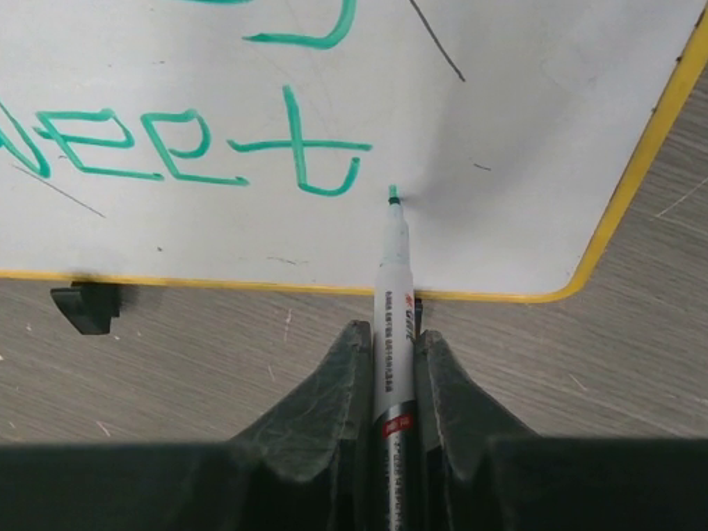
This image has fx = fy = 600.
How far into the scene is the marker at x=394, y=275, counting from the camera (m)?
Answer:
0.151
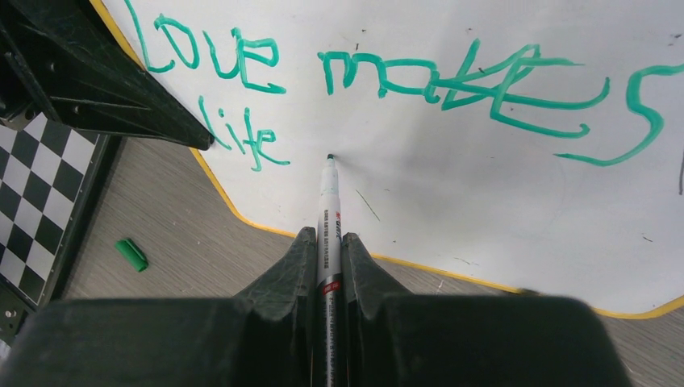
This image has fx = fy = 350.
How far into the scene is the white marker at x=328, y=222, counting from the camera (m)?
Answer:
0.139
